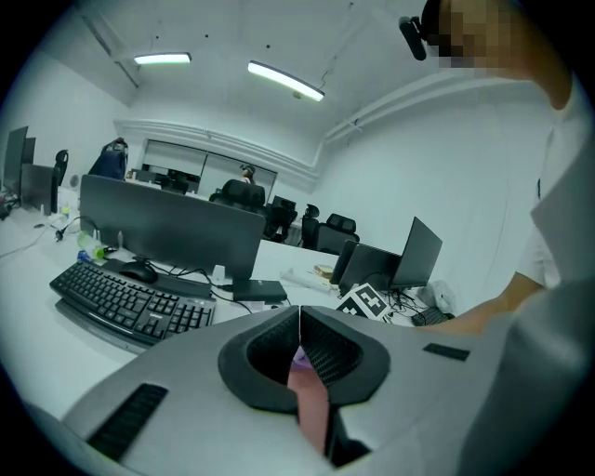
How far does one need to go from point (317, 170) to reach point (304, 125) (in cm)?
112.4

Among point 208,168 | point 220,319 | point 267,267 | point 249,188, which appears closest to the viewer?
point 220,319

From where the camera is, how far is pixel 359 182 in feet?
6.97

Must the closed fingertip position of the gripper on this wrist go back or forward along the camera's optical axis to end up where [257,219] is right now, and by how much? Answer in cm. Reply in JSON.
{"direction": "forward", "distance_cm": 32.5}

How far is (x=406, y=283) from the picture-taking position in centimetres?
65.6

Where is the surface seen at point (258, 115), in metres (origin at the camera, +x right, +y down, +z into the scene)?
(-0.860, -2.660, 2.430)

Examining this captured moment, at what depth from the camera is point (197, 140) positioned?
2387 millimetres

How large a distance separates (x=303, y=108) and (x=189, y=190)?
124.77 inches

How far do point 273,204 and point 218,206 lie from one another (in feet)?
8.58

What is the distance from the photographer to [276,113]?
8.247ft

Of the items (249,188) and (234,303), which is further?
(249,188)

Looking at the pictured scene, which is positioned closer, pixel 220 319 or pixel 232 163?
pixel 220 319

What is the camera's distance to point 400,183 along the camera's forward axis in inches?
56.65

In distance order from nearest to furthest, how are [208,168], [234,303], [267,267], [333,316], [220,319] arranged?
[333,316] → [220,319] → [234,303] → [267,267] → [208,168]

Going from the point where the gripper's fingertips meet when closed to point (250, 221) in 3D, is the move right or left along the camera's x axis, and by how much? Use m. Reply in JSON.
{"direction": "left", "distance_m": 0.160}

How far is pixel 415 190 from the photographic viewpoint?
1255mm

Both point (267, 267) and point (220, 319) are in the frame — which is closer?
point (220, 319)

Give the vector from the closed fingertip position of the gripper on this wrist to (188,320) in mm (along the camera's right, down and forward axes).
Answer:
(-230, 114, 106)

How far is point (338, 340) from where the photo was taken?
0.216 ft

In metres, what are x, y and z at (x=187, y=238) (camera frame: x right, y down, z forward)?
(-0.352, 0.003, 0.378)

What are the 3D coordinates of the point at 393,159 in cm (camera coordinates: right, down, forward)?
(129.3, -106.5, 154.8)

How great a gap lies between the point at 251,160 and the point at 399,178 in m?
3.05

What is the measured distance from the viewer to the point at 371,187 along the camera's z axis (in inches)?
73.81

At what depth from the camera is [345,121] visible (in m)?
1.96

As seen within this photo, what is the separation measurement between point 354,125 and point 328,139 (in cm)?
94.8

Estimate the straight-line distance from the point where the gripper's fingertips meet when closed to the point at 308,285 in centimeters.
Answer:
52.9

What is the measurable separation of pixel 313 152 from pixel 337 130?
2.451ft
